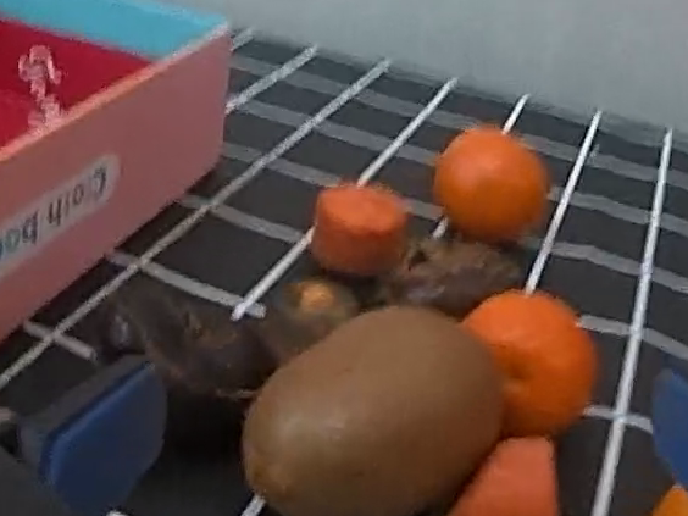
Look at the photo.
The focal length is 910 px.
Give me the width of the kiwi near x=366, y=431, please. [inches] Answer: 2.3
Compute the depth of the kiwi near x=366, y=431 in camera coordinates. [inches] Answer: 7.0
